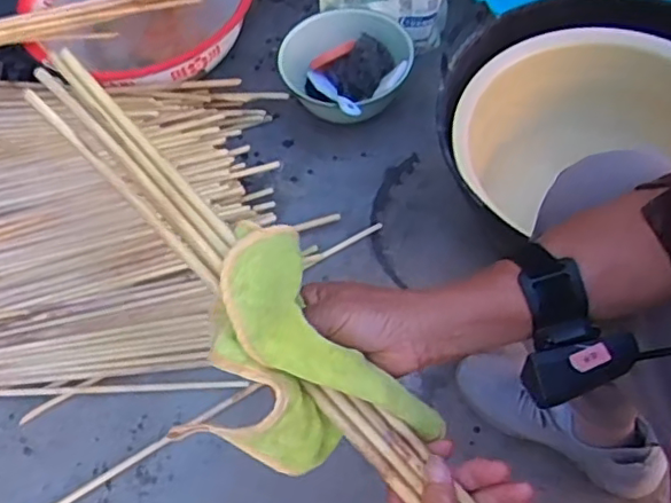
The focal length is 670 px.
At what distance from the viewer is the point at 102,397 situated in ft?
2.793

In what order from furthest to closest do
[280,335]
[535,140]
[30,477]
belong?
[535,140] > [30,477] > [280,335]

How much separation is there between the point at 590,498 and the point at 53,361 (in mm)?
669

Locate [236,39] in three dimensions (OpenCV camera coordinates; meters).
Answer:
(-0.155, -0.333, 1.058)

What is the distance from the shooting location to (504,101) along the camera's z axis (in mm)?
884

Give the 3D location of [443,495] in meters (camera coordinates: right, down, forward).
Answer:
(0.064, 0.145, 0.400)

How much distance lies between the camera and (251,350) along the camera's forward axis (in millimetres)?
423

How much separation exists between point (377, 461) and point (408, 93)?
2.341ft

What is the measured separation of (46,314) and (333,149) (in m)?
0.457

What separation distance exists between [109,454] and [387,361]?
522 mm

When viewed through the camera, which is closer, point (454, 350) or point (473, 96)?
point (454, 350)

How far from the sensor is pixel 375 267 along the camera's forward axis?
2.940 ft

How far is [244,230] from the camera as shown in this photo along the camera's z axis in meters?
0.457

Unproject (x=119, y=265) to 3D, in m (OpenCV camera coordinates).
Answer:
(-0.284, 0.018, 0.883)

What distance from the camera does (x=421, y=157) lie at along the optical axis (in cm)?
96.2

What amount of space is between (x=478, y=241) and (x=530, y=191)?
12.5cm

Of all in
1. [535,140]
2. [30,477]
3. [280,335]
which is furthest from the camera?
[535,140]

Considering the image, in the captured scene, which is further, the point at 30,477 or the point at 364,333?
the point at 30,477

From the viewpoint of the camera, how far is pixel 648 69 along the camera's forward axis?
850mm

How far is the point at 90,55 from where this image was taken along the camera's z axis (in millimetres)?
1055

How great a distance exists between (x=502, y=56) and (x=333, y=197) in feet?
0.954

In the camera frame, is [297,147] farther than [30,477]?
Yes

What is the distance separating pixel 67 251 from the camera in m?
0.894
